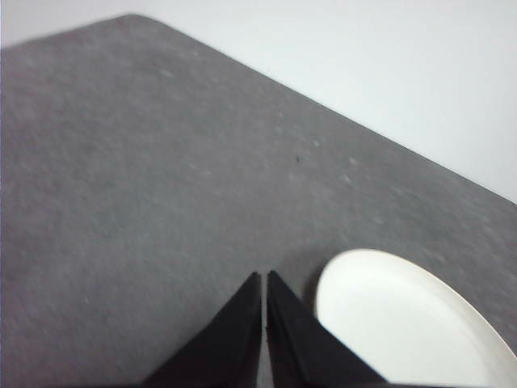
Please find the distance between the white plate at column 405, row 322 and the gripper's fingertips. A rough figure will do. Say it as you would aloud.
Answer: Twenty-five centimetres.
